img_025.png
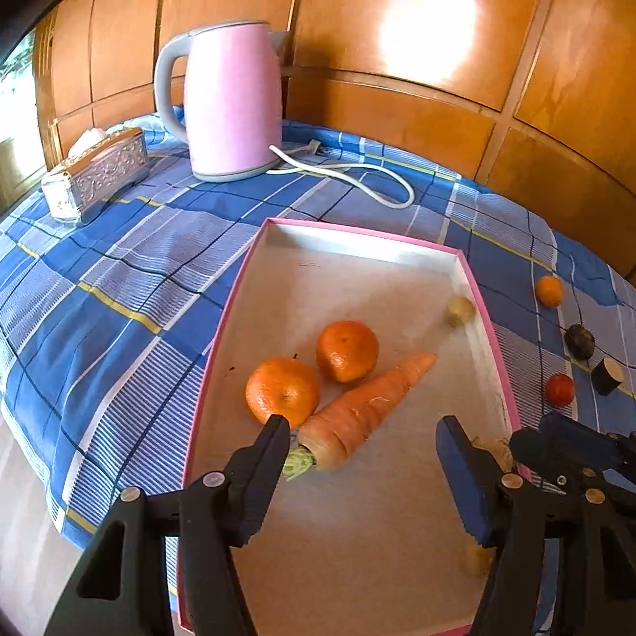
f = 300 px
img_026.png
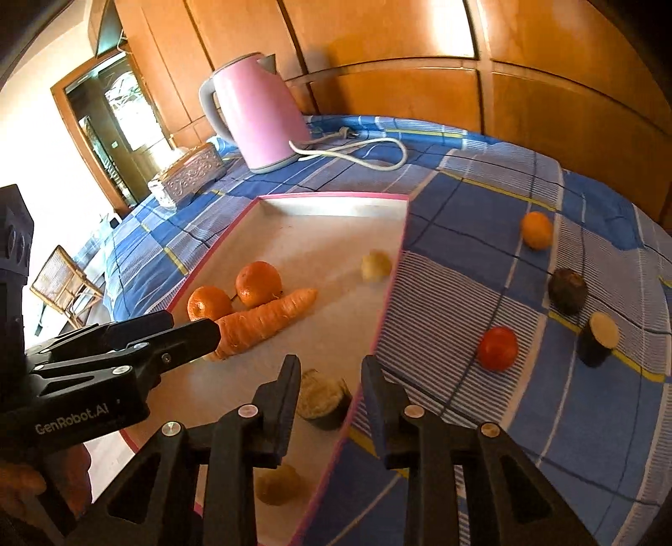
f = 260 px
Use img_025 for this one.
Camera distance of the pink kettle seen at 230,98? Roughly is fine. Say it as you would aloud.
Twenty-six centimetres.

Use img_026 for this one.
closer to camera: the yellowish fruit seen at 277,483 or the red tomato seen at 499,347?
The yellowish fruit.

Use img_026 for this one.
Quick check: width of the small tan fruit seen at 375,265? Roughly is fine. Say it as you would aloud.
Three centimetres.

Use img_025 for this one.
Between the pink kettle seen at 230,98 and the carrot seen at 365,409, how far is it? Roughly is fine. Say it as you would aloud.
Forty centimetres.

